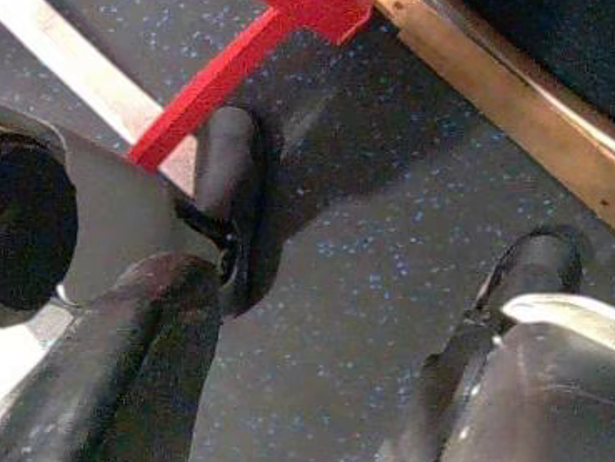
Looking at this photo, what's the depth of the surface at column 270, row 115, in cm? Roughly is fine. It's roughly 65 centimetres from the lens.
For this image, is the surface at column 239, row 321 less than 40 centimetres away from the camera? No.
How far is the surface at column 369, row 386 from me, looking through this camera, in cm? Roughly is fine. Roughly 65 centimetres from the viewpoint.
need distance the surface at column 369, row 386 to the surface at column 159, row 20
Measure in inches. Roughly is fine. It comes to 16 inches.
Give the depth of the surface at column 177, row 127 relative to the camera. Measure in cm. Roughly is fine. About 54 centimetres from the camera.
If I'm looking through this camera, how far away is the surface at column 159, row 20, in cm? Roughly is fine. It's about 66 centimetres away.
